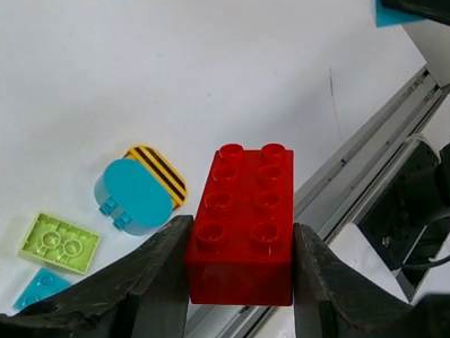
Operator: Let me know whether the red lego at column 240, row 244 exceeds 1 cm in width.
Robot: yes
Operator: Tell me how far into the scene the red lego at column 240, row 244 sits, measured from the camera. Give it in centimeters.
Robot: roughly 13.1 cm
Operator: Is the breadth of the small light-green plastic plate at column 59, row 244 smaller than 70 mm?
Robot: yes
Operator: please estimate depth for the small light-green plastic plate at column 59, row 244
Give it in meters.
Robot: roughly 0.322 m
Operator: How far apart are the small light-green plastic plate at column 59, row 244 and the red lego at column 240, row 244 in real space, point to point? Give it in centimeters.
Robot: roughly 23.9 cm
